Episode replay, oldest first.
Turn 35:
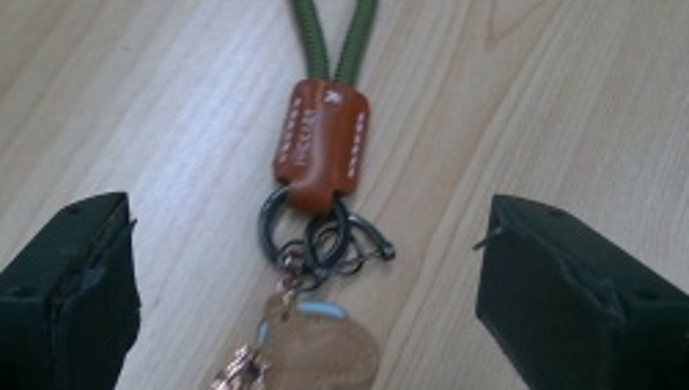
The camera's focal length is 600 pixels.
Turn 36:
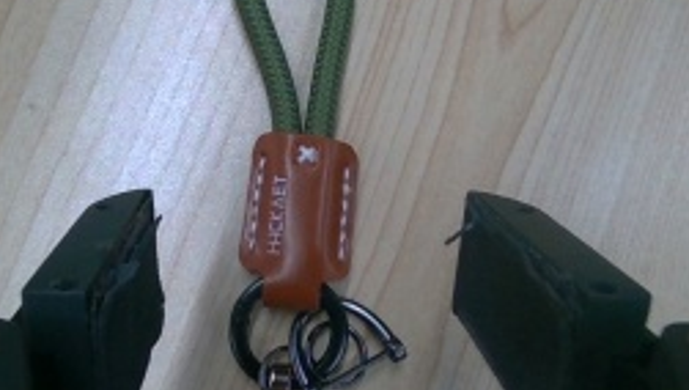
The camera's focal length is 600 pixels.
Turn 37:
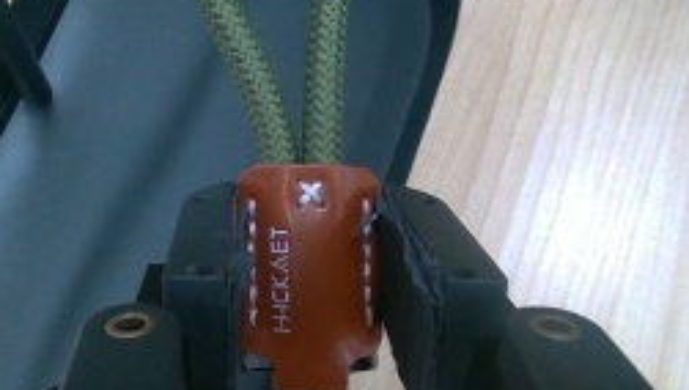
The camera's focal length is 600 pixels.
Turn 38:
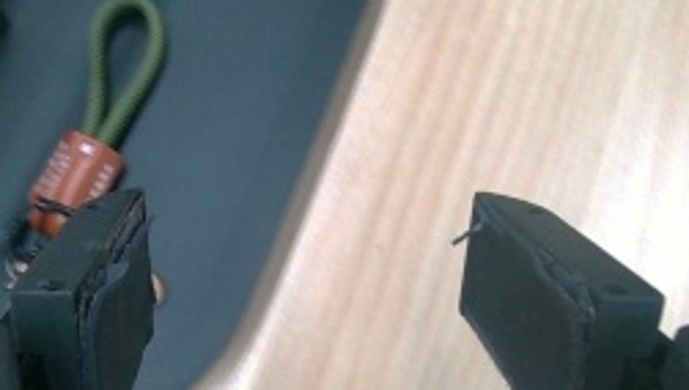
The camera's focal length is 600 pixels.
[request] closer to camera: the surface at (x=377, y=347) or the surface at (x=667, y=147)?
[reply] The surface at (x=377, y=347) is closer.
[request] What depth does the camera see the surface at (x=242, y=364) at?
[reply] It's about 21.6 cm away.
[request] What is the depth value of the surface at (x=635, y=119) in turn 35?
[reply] 21.3 cm, roughly.
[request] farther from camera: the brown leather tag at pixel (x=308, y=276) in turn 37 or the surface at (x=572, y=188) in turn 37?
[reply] The surface at (x=572, y=188) in turn 37, it's more distant.
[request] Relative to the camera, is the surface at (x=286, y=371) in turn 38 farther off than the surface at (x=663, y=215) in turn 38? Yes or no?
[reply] no
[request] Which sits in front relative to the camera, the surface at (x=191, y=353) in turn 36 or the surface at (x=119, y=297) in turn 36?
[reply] The surface at (x=119, y=297) in turn 36 is nearer the lens.
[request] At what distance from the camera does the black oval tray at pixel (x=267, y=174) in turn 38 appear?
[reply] Roughly 23.7 cm from the viewpoint.
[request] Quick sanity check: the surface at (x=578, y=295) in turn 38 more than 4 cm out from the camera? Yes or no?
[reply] yes
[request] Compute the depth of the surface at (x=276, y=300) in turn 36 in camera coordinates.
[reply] That's 13.6 cm.
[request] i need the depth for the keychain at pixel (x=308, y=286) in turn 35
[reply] The depth is 17.3 cm.
